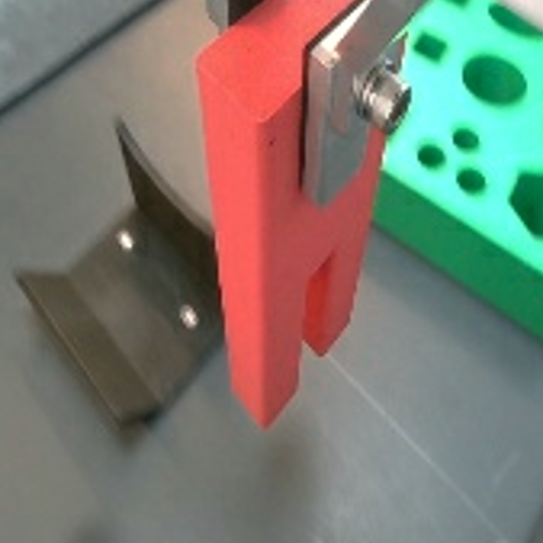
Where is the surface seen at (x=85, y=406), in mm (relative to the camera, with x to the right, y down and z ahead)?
(-128, 69, 348)

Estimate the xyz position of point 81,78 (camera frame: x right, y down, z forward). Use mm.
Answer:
(-190, -146, 492)

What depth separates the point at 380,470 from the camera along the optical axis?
32.7 cm

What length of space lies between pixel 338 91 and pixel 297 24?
0.075 ft

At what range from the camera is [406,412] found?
34.2cm

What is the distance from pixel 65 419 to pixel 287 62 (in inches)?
11.31

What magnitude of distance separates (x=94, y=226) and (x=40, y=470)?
0.151 meters

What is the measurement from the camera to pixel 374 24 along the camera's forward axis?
0.108 metres

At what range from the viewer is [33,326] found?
0.375 m

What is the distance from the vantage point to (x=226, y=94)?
0.122 meters

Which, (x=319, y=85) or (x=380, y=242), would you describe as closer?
(x=319, y=85)

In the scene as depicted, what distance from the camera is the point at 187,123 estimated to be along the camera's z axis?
18.22 inches

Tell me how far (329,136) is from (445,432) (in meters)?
0.252

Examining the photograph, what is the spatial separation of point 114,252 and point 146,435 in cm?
11.5

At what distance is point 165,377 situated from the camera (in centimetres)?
34.8

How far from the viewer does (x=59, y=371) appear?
0.359 meters

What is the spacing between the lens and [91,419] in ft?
1.129

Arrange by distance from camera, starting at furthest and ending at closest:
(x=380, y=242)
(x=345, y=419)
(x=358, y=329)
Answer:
1. (x=380, y=242)
2. (x=358, y=329)
3. (x=345, y=419)

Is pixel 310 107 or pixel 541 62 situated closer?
pixel 310 107

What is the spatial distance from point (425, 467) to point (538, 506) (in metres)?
0.069

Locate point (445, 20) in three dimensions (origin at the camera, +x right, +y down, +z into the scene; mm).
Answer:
(157, -170, 443)

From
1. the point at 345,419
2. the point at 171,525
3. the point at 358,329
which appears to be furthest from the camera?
the point at 358,329

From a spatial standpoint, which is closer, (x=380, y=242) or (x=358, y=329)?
(x=358, y=329)
